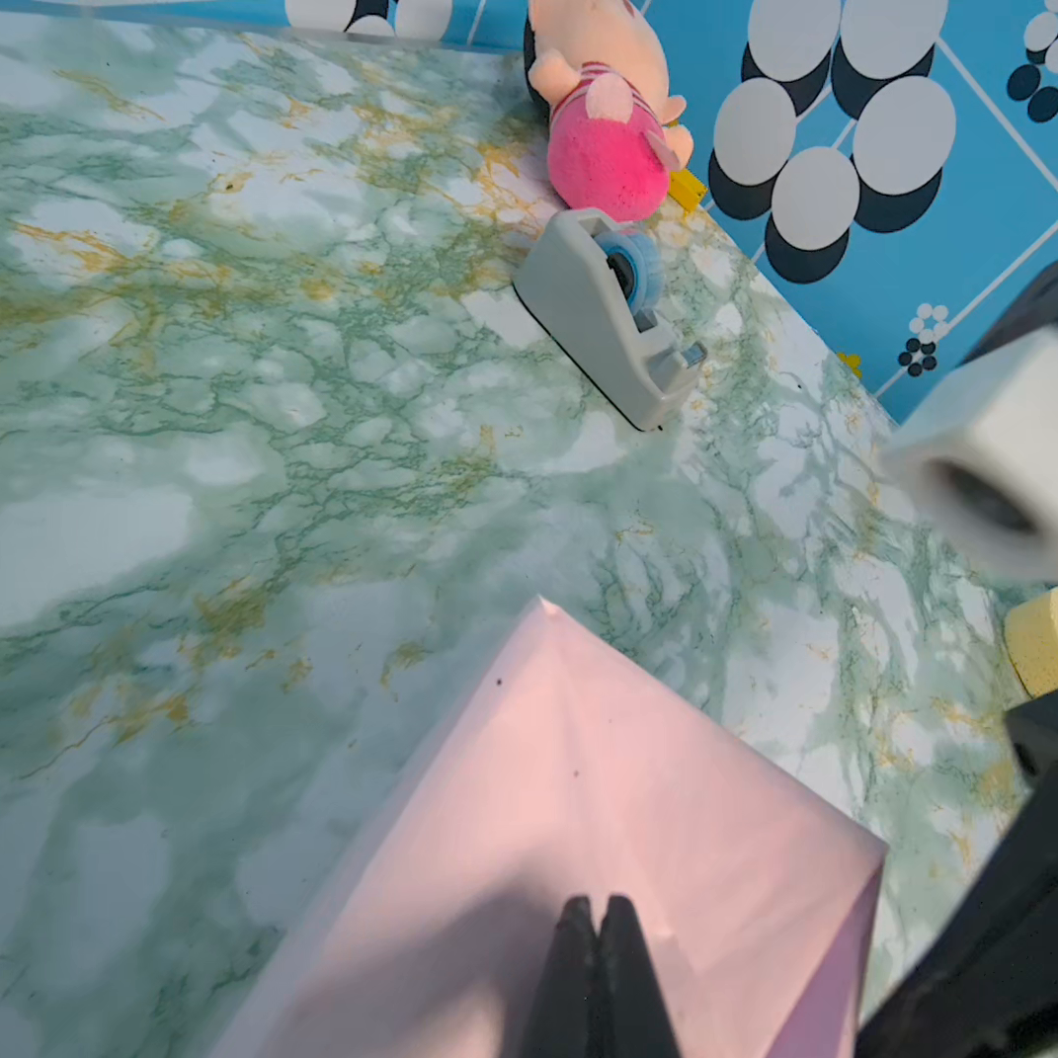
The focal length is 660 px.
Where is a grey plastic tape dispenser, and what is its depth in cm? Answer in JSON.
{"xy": [614, 313], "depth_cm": 35.9}
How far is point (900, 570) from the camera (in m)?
0.450
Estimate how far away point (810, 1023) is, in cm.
10.4
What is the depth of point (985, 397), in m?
0.098
